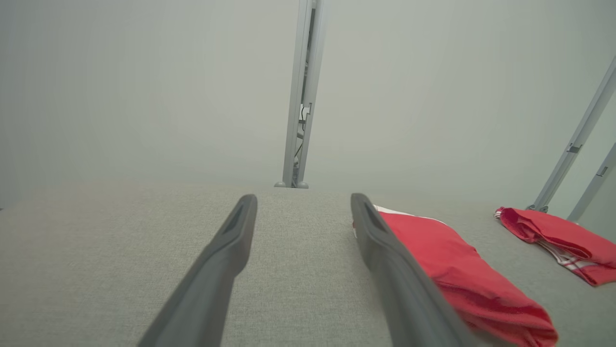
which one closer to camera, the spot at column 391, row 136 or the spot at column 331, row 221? the spot at column 331, row 221
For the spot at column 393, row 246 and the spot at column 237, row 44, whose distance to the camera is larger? the spot at column 237, row 44
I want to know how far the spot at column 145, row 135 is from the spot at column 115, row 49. roughly 22.9 cm
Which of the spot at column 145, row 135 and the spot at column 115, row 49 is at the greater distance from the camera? the spot at column 145, row 135
